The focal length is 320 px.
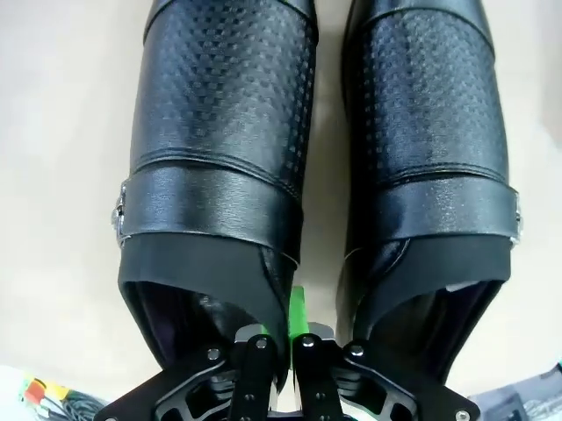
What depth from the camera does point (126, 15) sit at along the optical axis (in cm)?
14.1

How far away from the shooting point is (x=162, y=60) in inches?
4.00

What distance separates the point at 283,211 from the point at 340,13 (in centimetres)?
11.8

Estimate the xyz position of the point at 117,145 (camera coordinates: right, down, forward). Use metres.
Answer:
(-0.100, -0.044, 0.174)

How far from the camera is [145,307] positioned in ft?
0.38

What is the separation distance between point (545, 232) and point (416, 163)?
0.20 meters

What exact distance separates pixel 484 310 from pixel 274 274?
10.9 centimetres

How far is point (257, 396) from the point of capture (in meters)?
0.08

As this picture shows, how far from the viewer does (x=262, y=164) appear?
102 mm

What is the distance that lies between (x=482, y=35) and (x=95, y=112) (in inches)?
8.46

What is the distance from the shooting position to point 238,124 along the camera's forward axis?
9.9 cm

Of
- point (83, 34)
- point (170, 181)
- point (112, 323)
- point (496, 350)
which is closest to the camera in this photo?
point (170, 181)

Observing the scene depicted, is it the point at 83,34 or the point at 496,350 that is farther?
the point at 496,350

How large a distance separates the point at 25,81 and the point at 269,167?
0.626 feet

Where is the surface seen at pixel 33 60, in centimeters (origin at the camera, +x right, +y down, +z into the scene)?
(-16.3, -10.4, 14.5)

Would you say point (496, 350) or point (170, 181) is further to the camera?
point (496, 350)

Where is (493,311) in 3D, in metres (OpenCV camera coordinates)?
(0.194, 0.086, 0.236)

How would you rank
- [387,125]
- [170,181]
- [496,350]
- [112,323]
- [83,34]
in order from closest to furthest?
[170,181] < [387,125] < [83,34] < [112,323] < [496,350]

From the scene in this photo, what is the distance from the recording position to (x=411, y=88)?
11.3 cm

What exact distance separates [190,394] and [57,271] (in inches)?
7.90

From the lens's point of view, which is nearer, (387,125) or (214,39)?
(214,39)

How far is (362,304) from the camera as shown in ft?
0.38

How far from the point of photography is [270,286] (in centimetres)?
10.2
